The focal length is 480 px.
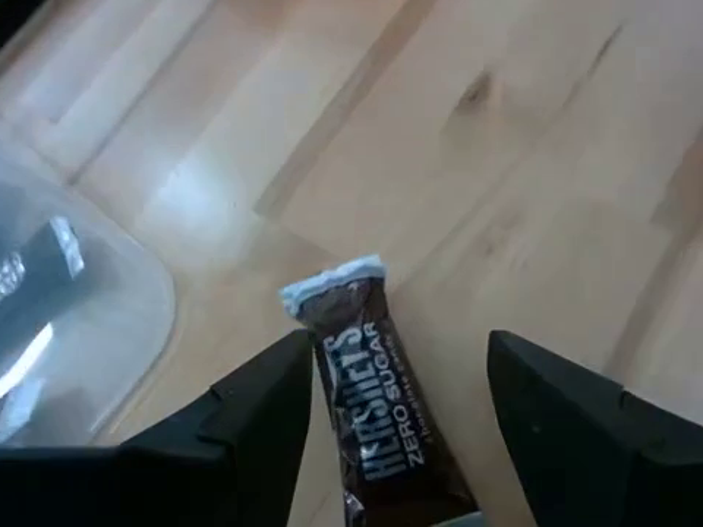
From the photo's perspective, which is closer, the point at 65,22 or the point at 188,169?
the point at 188,169

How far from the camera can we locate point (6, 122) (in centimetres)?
24.2

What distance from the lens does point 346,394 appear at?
10.9cm

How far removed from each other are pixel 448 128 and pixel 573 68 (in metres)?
0.04

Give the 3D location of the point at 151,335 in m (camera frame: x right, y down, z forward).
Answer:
(-0.065, 0.023, 0.154)

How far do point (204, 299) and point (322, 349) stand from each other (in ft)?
0.19

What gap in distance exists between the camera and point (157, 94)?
20.8 centimetres

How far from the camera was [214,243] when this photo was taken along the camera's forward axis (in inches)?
6.40

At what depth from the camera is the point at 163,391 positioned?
146 mm

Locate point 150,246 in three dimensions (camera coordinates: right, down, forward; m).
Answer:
(-0.073, -0.006, 0.172)

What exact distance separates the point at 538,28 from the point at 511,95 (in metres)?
0.03

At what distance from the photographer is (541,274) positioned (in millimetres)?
121

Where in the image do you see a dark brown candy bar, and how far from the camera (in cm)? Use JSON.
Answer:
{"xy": [377, 403], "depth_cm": 10.6}

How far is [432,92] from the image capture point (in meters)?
0.16

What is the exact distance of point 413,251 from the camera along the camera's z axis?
0.14 meters

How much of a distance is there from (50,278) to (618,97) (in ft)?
0.64

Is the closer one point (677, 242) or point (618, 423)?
point (618, 423)
